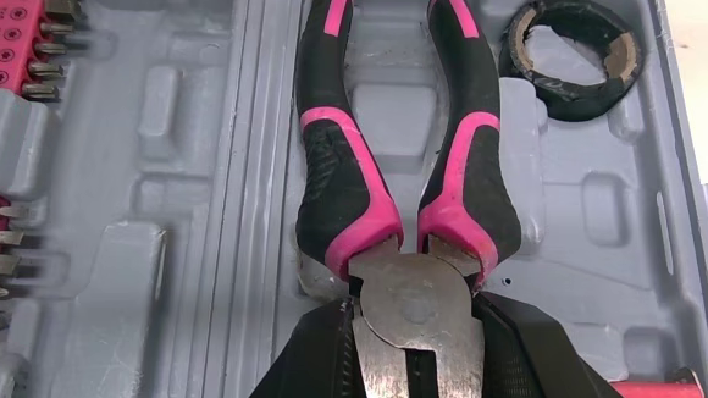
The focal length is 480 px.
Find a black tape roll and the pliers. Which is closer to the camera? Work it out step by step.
Black tape roll: pixel (576, 18), depth ≈ 16.0 cm
Pliers: pixel (416, 331), depth ≈ 8.3 cm
Compare the depths: 8.3 < 16.0
Closer to the camera: pliers
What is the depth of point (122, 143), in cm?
14.3
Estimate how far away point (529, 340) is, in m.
0.070
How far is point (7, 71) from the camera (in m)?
0.138
